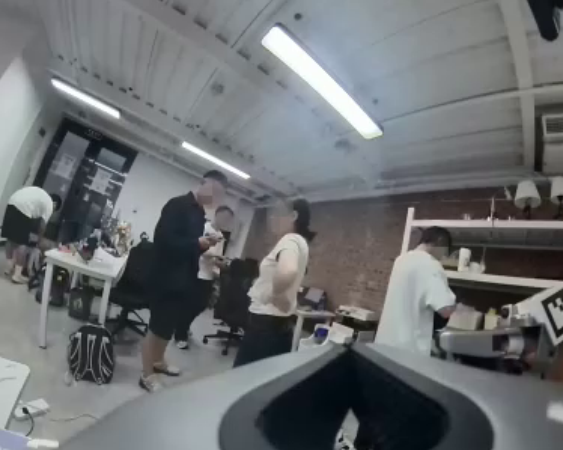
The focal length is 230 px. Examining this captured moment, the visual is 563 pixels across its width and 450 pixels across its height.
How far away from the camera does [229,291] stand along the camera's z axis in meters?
3.120

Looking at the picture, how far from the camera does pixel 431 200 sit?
2378 mm

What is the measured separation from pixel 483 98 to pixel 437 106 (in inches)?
17.06

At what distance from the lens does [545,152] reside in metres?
1.192

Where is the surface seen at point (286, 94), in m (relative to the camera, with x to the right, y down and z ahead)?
(0.006, -1.361, 2.223)

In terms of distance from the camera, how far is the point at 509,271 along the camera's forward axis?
4.555 feet

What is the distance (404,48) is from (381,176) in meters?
2.077

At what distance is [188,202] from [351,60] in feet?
5.454

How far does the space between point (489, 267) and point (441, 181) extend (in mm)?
1160

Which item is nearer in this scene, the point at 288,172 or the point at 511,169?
the point at 511,169

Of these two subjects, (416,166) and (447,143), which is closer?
(447,143)

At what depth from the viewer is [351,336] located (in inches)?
80.34

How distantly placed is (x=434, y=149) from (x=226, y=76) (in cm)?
245.5

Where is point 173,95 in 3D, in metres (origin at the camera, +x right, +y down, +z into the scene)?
(-1.520, -1.728, 2.875)

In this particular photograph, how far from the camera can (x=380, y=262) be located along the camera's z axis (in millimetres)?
2686

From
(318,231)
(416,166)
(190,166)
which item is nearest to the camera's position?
(416,166)

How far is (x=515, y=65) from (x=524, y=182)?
924 mm

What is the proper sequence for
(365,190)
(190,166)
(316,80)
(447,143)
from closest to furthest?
(316,80), (447,143), (365,190), (190,166)

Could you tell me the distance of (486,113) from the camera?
1373mm

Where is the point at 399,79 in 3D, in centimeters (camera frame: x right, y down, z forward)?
(91.5, -125.1, 154.2)

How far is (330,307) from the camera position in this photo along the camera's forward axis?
3.089 meters

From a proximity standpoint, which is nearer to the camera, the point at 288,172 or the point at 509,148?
the point at 509,148

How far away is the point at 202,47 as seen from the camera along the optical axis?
5.683 ft
